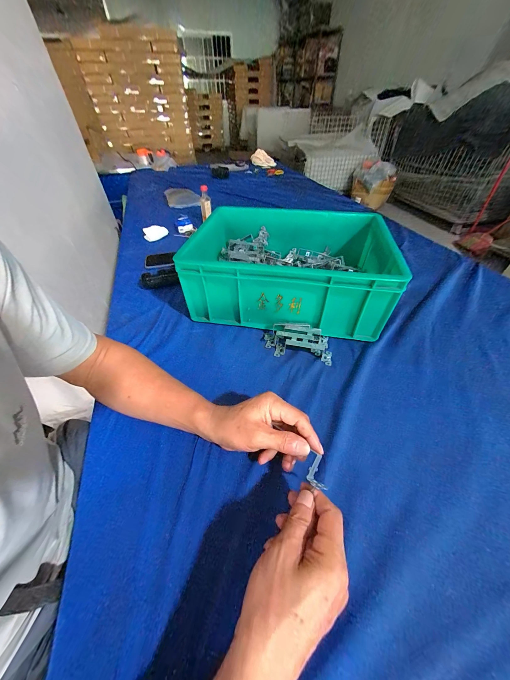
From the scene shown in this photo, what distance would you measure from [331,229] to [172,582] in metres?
0.699

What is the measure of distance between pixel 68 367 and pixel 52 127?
1219 millimetres

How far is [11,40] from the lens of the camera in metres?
0.796

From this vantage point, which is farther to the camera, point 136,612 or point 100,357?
point 100,357

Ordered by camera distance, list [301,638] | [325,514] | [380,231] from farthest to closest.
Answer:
[380,231] → [325,514] → [301,638]

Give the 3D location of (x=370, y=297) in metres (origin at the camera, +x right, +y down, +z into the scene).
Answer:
(0.198, -0.073, 0.409)

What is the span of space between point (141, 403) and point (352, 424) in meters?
0.314

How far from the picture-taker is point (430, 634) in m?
0.214

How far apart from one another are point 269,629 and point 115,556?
22.3 centimetres

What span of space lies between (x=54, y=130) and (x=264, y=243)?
3.444ft

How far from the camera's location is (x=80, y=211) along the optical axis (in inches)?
42.41

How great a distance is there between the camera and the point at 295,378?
43.1cm

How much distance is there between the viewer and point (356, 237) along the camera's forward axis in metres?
0.587

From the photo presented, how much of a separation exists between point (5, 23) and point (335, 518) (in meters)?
1.591

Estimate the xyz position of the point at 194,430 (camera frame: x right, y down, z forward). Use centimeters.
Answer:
(-7.9, 12.0, 31.5)

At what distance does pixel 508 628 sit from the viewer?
21.7 cm

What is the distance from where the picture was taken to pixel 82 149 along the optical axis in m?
1.190

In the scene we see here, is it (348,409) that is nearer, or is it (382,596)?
(382,596)

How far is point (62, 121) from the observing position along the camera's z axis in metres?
1.017

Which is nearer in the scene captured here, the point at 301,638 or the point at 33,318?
the point at 301,638

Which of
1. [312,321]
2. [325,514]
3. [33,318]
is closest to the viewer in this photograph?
[325,514]

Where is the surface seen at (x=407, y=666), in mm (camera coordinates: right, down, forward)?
(130, 278, 202)

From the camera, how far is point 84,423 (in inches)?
17.46
